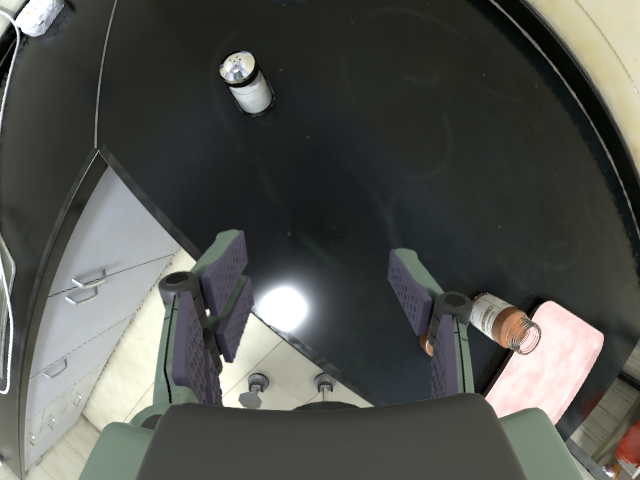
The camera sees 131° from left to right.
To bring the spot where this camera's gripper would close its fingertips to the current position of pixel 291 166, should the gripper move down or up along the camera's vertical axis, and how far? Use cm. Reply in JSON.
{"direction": "up", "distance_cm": 9.7}

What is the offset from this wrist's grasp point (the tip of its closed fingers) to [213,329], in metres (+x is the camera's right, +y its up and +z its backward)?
(-0.044, -0.018, 0.024)

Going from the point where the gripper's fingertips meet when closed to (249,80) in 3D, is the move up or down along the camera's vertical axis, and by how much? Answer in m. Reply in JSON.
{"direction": "up", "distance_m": 0.154}

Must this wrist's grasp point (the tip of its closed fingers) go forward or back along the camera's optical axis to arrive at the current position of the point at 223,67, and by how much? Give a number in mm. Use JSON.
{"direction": "forward", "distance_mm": 60}

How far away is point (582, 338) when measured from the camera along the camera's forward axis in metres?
0.313

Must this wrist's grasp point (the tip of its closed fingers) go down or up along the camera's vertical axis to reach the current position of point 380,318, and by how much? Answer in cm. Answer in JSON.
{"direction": "down", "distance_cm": 6.9}

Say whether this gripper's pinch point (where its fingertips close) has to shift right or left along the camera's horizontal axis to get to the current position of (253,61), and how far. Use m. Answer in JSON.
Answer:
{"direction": "left", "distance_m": 0.055}

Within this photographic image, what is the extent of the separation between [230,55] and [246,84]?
0.030m

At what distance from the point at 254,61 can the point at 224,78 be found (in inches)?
1.13

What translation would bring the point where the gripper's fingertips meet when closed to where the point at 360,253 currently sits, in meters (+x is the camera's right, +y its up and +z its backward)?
(0.043, 0.005, -0.163)

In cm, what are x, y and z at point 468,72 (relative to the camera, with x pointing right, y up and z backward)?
(18.7, 21.1, -27.3)

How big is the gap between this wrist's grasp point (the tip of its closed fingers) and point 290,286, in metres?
0.172

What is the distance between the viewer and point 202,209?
28.8 centimetres

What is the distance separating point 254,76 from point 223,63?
3.0 centimetres

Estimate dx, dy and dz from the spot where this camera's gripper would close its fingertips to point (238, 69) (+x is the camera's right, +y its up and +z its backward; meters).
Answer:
(-0.066, 0.158, -0.059)

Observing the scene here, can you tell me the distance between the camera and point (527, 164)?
11.23 inches

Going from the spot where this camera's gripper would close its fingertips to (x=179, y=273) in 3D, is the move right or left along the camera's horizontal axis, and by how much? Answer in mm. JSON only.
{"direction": "left", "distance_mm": 50}

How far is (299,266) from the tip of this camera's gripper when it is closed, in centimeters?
16.6

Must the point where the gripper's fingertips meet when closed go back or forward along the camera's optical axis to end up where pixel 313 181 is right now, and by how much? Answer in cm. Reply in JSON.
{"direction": "forward", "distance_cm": 15.5}

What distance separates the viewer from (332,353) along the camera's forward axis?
1.006ft
